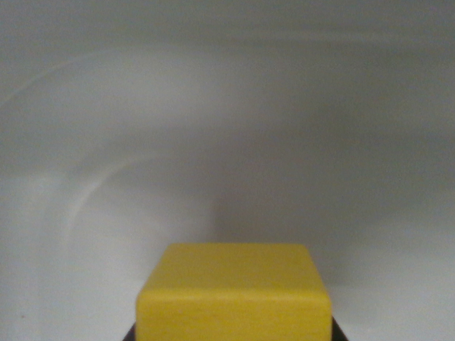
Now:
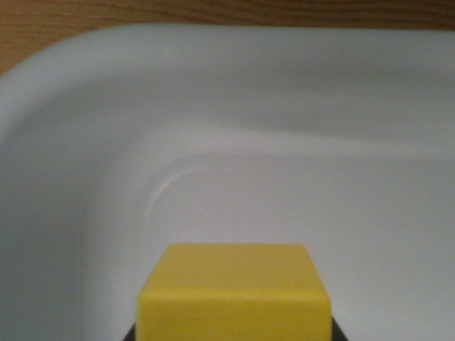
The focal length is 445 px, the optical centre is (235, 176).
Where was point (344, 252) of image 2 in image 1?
[404, 302]
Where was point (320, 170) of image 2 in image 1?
[363, 157]
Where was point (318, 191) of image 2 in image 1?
[360, 195]
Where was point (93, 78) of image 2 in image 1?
out of view
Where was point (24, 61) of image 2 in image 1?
out of view
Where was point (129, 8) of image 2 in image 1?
out of view
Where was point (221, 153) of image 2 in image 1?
[190, 128]
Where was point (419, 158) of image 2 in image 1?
out of view
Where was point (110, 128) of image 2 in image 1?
out of view
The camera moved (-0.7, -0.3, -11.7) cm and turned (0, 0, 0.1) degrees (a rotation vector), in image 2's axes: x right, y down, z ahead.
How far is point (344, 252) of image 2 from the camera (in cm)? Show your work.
Same point in image 1: (404, 302)
Lens distortion: small
With the camera's turn undone = (404, 302) rotated by (0, 0, -0.1) degrees = (404, 302)
Parallax in x = 404 - 344 = 60 px
Pixels from centre = 404 - 235 = 169 px
Depth = (focal length * move right - pixels from centre * move ahead) / parallax = (445 * (-0.7) - 169 * (-11.7)) / 60 = (-311.5 - (-1977.3)) / 60 = 1665.8 / 60 = 27.8 cm
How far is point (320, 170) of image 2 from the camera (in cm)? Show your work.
Same point in image 1: (363, 157)
Lens distortion: small
With the camera's turn undone = (363, 157) rotated by (0, 0, -0.1) degrees = (363, 157)
Parallax in x = 363 - 320 = 43 px
Pixels from centre = 363 - 235 = 128 px
Depth = (focal length * move right - pixels from centre * move ahead) / parallax = (445 * (-0.7) - 128 * (-11.7)) / 43 = (-311.5 - (-1497.6)) / 43 = 1186.1 / 43 = 27.6 cm
